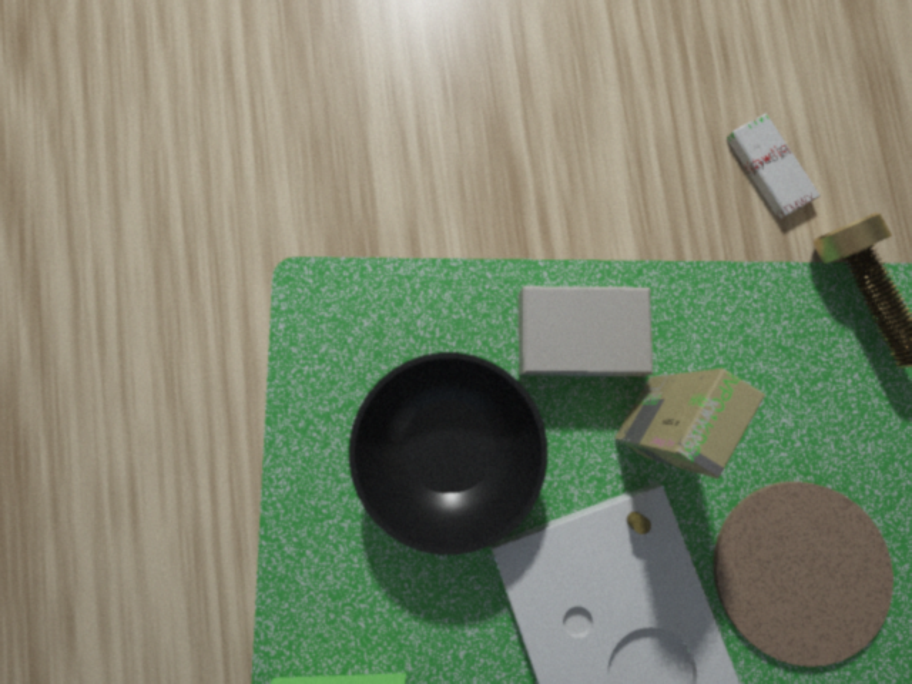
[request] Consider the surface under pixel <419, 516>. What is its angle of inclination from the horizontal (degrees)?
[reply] 53 degrees
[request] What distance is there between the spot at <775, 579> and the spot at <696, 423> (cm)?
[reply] 12.9 centimetres
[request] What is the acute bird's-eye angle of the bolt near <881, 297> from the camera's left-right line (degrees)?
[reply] 67 degrees
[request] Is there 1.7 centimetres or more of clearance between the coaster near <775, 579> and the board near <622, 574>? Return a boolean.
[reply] False
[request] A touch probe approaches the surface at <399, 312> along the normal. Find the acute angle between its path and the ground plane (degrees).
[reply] 90 degrees
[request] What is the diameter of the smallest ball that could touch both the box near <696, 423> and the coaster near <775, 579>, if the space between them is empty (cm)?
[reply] 5.1 centimetres
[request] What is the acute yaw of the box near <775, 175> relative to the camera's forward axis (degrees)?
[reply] 29 degrees
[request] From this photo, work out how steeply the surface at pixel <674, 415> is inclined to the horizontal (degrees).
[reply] 90 degrees
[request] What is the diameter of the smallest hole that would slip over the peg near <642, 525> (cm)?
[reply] 0.9 centimetres
